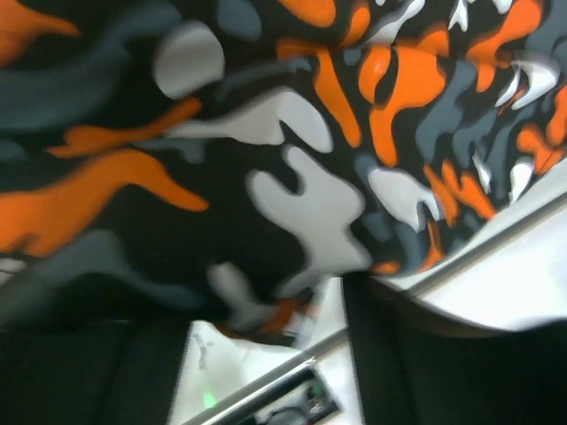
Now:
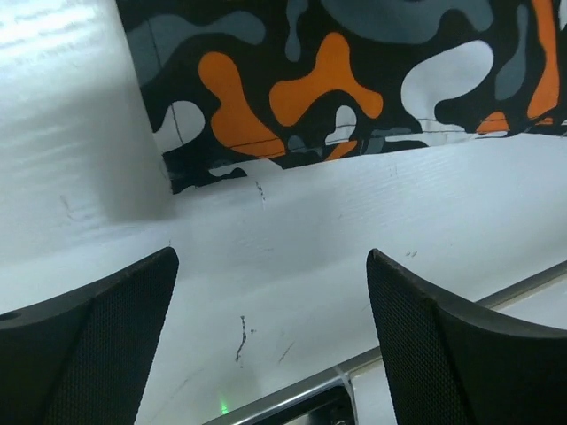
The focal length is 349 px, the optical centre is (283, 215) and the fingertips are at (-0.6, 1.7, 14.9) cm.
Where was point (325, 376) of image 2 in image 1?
[292, 364]
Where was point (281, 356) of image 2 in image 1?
[242, 358]
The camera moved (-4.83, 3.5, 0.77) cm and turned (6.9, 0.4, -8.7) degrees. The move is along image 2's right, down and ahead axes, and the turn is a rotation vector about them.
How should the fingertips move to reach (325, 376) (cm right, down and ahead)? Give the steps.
Same point in image 1: (292, 364)
Lens distortion: small
With the camera's turn undone = (292, 364) rotated by (-6.9, -0.4, 8.7) degrees = (263, 416)
Parallax in x = 263 - 325 = -62 px
Pixels from centre = 263 - 283 = -20 px
Depth = (focal length × move right - pixels from centre × move ahead) / parallax = (349 × (-4.83) - (-20) × 0.77) / (-62) = (-1685.67 - (-15.4)) / (-62) = -1670.27 / (-62) = 26.9 cm
Right of the camera = (x - centre x) × depth / focal length = (325 - 283) × 26.9 / 349 = 3.2 cm
Down from the camera = (y - centre y) × depth / focal length = (376 - 215) × 26.9 / 349 = 12.4 cm
From the fingertips = (right, down, depth) - fingertips = (3.2, 12.4, 26.9) - (-0.6, 1.7, 14.9) = (3.8, 10.7, 12.0) cm
Between the fingers? no
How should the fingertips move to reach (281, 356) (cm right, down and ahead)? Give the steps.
Same point in image 1: (242, 358)
Lens distortion: small
With the camera's turn undone = (242, 358) rotated by (-6.9, -0.4, 8.7) degrees = (211, 401)
Parallax in x = 211 - 281 = -70 px
Pixels from centre = 211 - 283 = -72 px
Depth = (focal length × move right - pixels from centre × move ahead) / parallax = (349 × (-4.83) - (-72) × 0.77) / (-70) = (-1685.67 - (-55.44)) / (-70) = -1630.23 / (-70) = 23.3 cm
Right of the camera = (x - centre x) × depth / focal length = (281 - 283) × 23.3 / 349 = -0.1 cm
Down from the camera = (y - centre y) × depth / focal length = (356 - 215) × 23.3 / 349 = 9.4 cm
From the fingertips = (right, down, depth) - fingertips = (-0.1, 9.4, 23.3) - (-0.6, 1.7, 14.9) = (0.5, 7.7, 8.4) cm
Between the fingers? no
